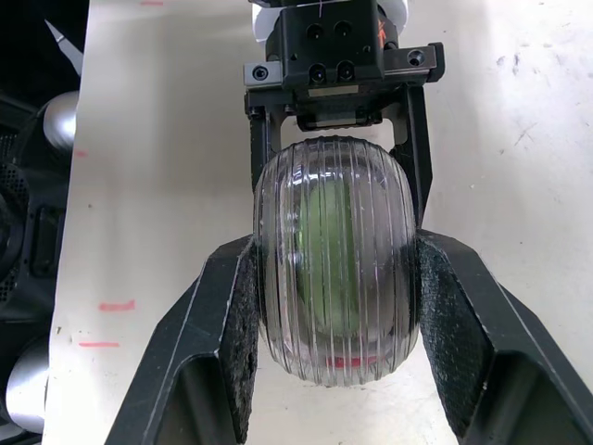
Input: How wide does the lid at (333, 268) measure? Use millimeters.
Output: 38 mm.
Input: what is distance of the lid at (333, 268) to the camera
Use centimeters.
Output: 8.2 cm.
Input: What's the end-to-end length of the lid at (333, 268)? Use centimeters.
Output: 6.3 cm.
